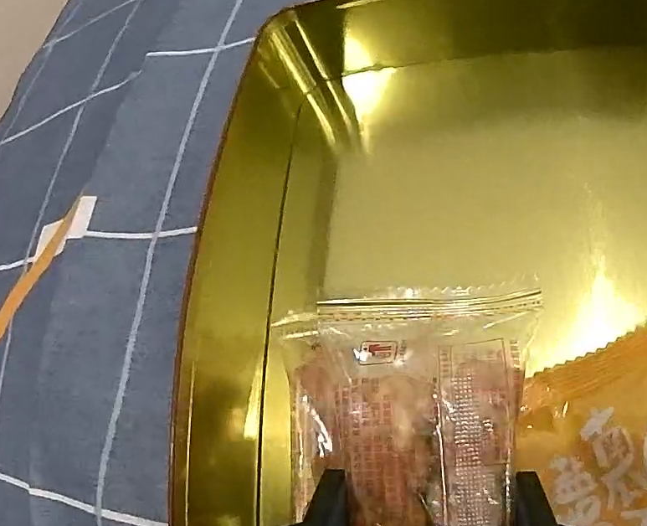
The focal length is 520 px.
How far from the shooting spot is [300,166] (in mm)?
210

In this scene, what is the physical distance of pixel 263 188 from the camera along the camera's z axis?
188 mm

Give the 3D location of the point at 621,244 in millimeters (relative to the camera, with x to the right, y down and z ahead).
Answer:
(98, -9, 152)

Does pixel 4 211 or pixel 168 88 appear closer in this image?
pixel 168 88

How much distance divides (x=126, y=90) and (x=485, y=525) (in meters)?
0.33

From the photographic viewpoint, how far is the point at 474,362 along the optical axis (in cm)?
11.7

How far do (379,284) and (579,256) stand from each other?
0.07 metres

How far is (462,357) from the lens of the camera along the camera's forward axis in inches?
4.67

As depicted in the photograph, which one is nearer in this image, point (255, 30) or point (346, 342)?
point (346, 342)

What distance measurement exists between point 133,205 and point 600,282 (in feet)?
0.70

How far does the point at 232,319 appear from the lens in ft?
0.53

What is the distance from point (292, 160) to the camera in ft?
0.69

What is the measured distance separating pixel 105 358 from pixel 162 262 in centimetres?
5.0

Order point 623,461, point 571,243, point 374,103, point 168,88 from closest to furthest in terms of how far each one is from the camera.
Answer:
point 623,461, point 571,243, point 374,103, point 168,88

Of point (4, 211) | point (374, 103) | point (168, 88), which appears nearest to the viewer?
point (374, 103)

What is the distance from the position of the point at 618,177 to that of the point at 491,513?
128 millimetres

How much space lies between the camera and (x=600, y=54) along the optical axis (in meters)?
0.19

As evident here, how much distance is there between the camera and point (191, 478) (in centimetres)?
13.0

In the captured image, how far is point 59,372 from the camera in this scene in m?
0.22

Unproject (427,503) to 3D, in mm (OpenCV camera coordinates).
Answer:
(22, 54, 106)

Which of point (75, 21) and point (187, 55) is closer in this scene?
point (187, 55)

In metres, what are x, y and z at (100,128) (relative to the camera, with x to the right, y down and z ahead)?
(-0.148, -0.091, 0.310)

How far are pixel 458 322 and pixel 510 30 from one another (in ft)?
0.45
